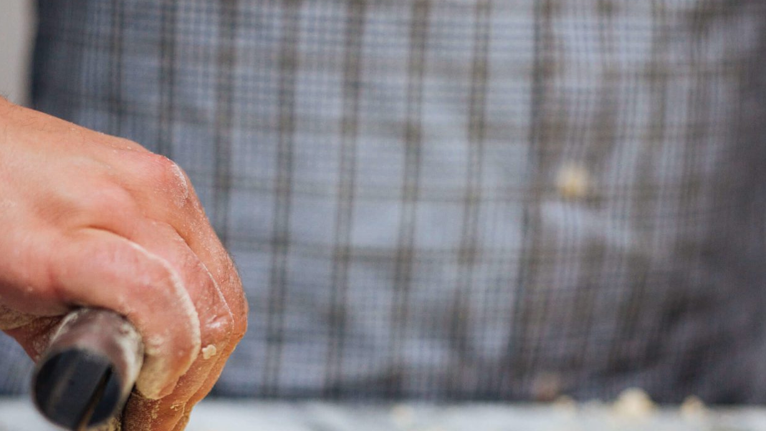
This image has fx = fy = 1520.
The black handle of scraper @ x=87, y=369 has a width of 24mm.
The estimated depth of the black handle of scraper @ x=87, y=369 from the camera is 389mm.
